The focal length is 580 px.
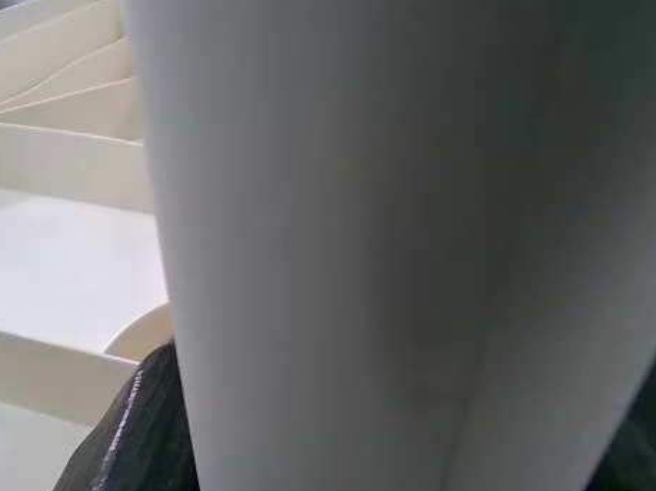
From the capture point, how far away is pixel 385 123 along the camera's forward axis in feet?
0.141

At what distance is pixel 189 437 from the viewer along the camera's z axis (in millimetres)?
61

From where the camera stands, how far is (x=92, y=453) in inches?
2.28

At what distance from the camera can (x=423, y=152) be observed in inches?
1.71

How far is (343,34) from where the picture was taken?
0.041 meters

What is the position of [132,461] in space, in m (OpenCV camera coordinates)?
(-0.020, 0.022, 0.056)

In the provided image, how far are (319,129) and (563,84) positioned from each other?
0.057ft

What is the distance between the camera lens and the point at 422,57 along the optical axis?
0.041 meters

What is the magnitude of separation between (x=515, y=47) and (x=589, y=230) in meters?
0.017

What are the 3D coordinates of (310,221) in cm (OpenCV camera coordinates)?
(-0.1, -0.2, 4.7)

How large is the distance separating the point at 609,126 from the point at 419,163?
14 mm

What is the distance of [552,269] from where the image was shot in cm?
4.9

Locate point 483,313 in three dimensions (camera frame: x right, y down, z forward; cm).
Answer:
(1.3, 0.6, 5.0)

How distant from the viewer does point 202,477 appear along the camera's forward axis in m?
0.057

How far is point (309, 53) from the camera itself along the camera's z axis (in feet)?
0.139
